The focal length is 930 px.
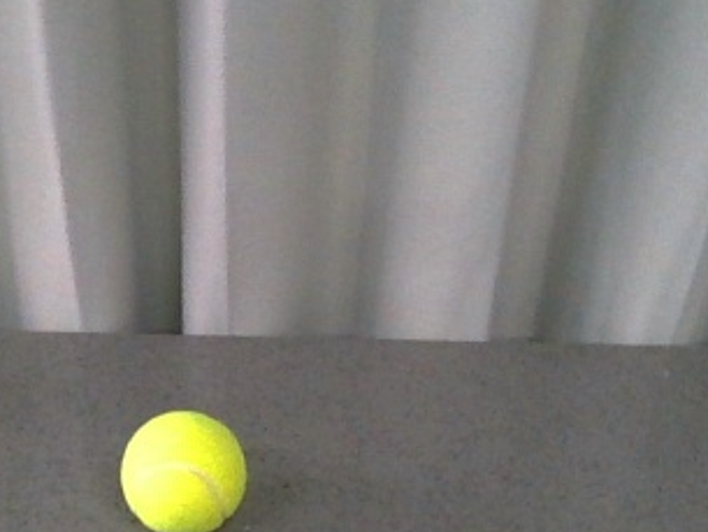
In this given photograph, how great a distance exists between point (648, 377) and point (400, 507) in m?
0.26

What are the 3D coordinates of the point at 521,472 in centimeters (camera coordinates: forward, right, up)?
(57.7, 10.1, -12.8)

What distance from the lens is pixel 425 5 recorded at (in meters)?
0.62

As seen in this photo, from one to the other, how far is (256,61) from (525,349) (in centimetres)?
30.0

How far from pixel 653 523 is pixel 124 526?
302 mm

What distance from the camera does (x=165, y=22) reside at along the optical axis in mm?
616

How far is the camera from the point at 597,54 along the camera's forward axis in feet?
2.22

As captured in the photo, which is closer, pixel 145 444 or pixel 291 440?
pixel 145 444

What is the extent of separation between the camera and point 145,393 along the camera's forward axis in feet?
2.04

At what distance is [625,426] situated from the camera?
63.7 cm

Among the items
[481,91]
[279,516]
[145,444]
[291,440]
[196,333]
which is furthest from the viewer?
[196,333]

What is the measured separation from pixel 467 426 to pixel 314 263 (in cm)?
17.6

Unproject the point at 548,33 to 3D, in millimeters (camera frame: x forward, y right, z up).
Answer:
(650, 127, 152)

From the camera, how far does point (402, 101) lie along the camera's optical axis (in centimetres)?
65.6

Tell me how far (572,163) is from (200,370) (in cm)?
31.0

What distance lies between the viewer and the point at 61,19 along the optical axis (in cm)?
57.7

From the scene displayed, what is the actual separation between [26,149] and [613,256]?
1.443 ft

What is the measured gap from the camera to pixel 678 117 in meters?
0.67

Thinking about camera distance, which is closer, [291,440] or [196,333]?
[291,440]

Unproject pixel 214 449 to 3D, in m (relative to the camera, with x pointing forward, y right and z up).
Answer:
(0.475, -0.073, -0.096)

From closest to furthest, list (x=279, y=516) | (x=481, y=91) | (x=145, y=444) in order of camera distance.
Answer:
(x=145, y=444) < (x=279, y=516) < (x=481, y=91)

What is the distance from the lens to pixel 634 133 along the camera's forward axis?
0.69 metres

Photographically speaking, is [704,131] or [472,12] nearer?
[472,12]
